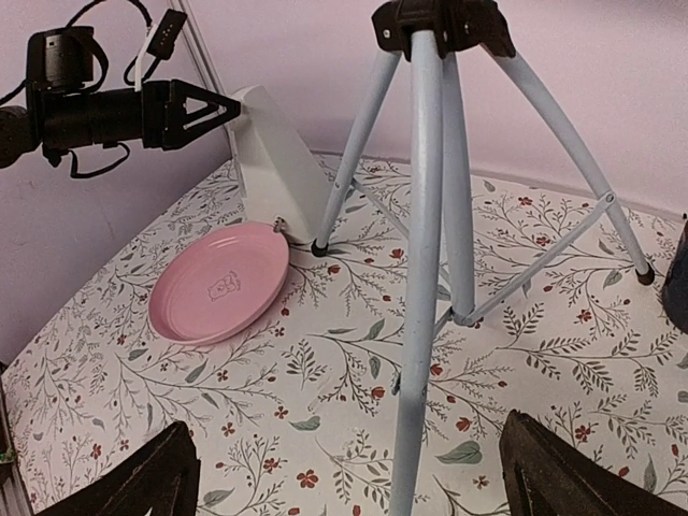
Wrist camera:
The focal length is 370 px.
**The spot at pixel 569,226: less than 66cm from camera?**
Yes

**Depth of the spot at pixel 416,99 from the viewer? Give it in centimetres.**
Somewhere near 13cm.

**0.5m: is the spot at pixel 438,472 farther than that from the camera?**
No

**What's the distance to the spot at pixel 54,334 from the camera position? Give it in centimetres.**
Somewhere near 48cm.

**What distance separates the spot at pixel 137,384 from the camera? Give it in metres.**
About 0.36m.

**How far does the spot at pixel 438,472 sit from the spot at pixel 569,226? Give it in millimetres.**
Looks like 303mm.

